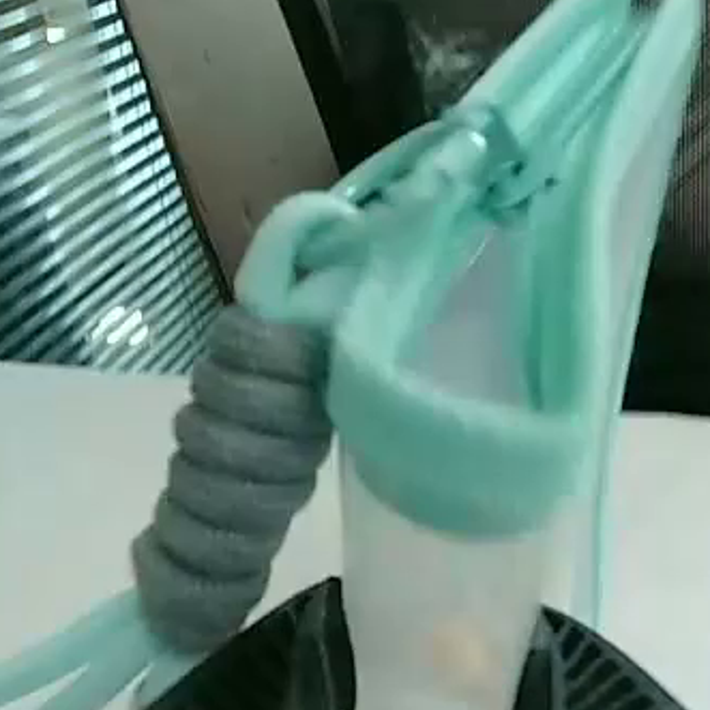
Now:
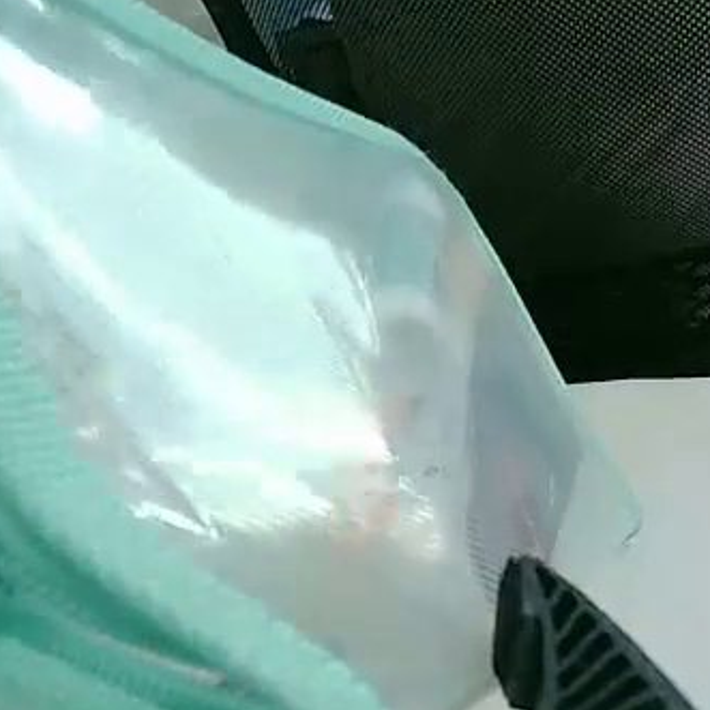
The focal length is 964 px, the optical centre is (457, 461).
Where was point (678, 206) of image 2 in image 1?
out of view
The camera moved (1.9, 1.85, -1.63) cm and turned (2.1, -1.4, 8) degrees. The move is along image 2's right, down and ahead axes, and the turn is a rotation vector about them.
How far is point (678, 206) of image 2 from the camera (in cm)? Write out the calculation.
Same point in image 1: out of view, so can't triangulate
Depth by eye ≈ 74.5 cm
